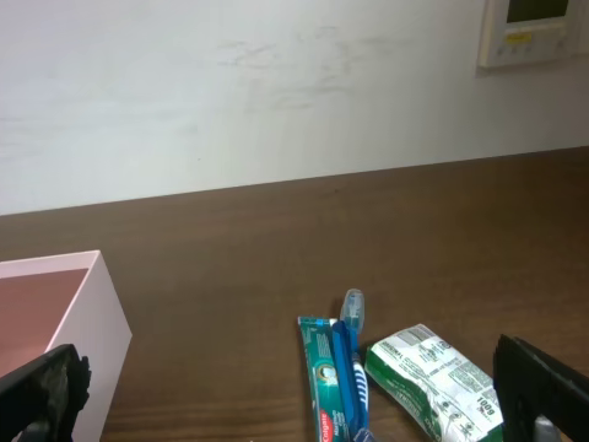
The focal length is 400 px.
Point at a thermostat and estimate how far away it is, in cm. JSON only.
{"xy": [530, 26], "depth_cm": 53.3}
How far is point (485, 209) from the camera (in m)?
0.494
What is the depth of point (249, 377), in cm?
30.5
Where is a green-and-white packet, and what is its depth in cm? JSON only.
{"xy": [441, 387], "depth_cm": 24.4}
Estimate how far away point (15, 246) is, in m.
0.533
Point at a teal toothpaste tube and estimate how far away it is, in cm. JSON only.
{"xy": [315, 325], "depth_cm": 32.9}
